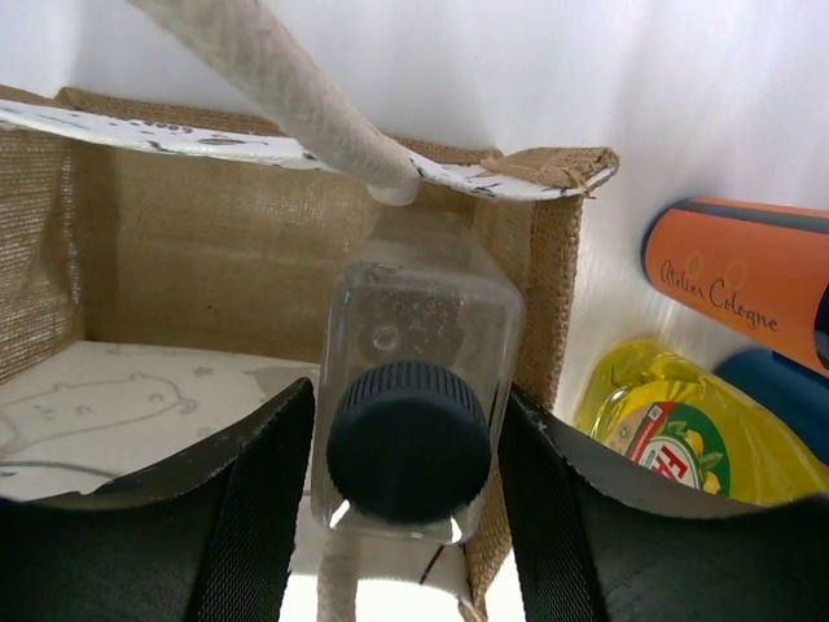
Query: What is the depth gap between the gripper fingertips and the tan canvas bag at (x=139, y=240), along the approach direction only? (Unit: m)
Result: 0.12 metres
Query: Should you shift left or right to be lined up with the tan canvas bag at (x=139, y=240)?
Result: left
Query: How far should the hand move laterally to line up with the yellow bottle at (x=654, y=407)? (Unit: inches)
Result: 5 inches right
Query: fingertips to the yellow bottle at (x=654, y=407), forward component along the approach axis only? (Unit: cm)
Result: 4 centimetres
